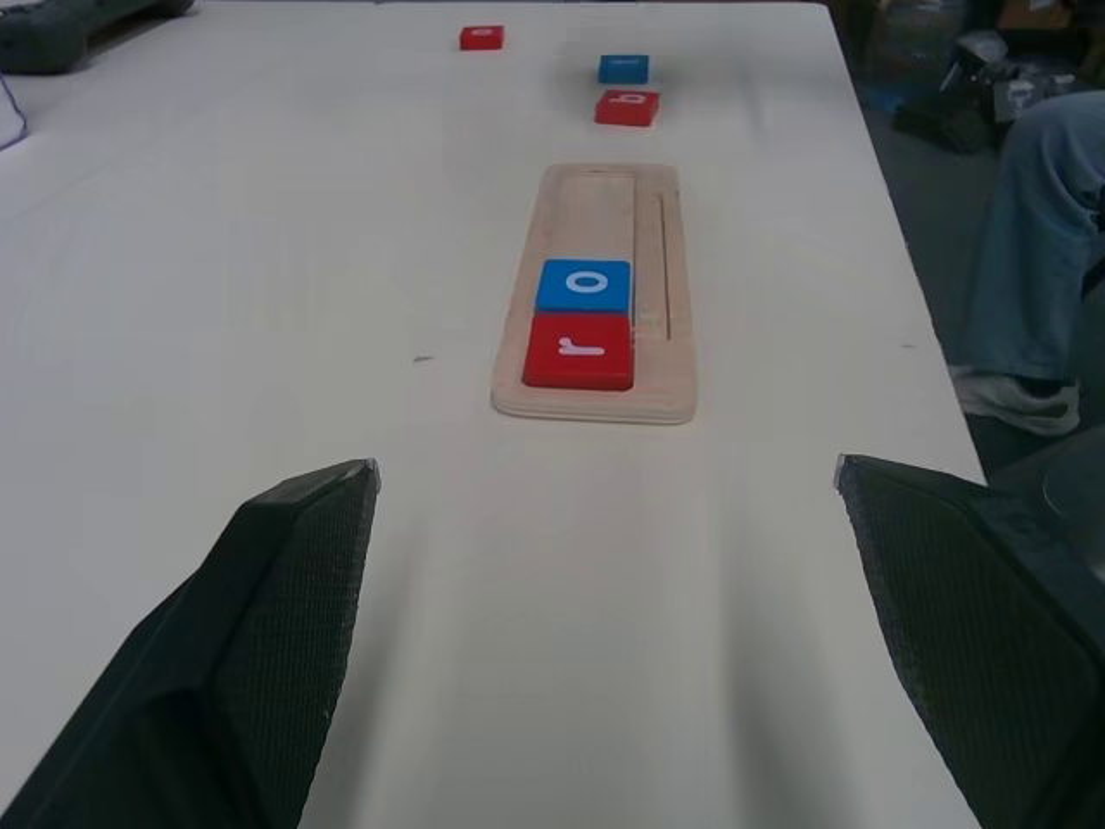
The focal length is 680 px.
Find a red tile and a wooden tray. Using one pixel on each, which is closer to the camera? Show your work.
Red tile: pixel (577, 349), depth: about 19.5 cm
Wooden tray: pixel (596, 211), depth: about 27.1 cm
Comparison: 19.5 < 27.1
Answer: red tile
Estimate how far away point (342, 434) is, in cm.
18.5
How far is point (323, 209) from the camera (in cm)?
27.9
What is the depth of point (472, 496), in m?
0.169
